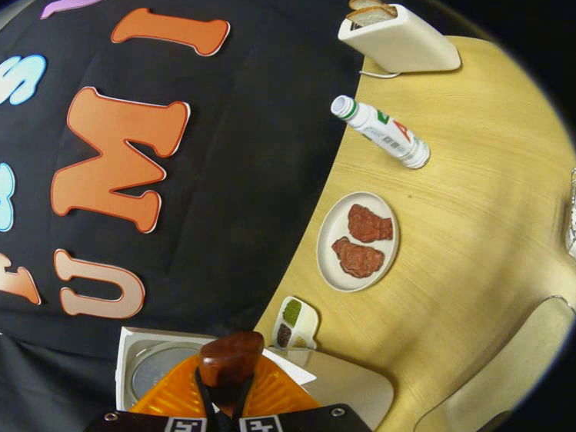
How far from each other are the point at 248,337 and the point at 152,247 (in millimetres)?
615

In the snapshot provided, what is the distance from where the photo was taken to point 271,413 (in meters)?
0.066

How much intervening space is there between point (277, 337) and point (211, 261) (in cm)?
32.1

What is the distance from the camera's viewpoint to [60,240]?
0.473 m

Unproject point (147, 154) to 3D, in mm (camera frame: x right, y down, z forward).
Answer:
(-333, -182, 520)

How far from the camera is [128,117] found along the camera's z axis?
47.1cm

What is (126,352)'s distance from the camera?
27.0 cm

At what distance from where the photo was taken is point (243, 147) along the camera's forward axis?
2.019ft

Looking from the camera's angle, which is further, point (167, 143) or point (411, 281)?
point (167, 143)

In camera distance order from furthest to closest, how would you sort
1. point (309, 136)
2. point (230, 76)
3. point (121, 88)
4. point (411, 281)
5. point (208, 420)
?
point (309, 136) > point (230, 76) > point (121, 88) > point (411, 281) > point (208, 420)

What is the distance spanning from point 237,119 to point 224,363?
0.624 m

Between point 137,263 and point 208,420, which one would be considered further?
point 137,263

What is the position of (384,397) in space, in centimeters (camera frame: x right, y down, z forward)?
(15.4, 25.6, 22.5)

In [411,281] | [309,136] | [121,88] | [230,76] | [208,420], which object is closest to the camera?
[208,420]

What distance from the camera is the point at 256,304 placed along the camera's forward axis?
0.811 m

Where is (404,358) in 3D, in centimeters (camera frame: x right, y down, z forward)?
(21.1, 24.2, 30.5)

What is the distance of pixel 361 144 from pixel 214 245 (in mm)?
499

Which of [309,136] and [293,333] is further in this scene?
[309,136]

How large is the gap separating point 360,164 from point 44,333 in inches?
51.46

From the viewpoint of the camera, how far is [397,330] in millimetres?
346

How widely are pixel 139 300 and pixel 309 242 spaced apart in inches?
22.94

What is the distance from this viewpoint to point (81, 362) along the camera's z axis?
22.43 inches

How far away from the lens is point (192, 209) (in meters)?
0.614
